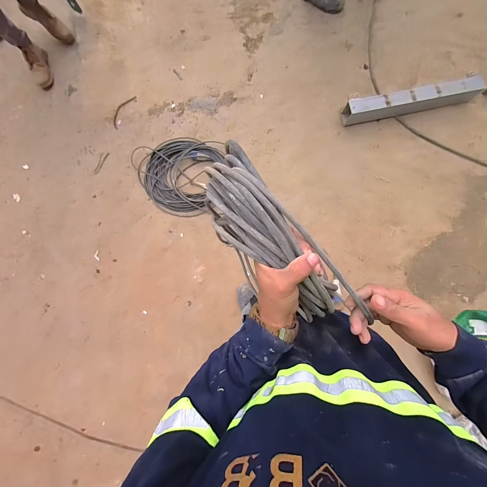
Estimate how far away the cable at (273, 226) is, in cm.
31.2
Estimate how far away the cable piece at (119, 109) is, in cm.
153.3
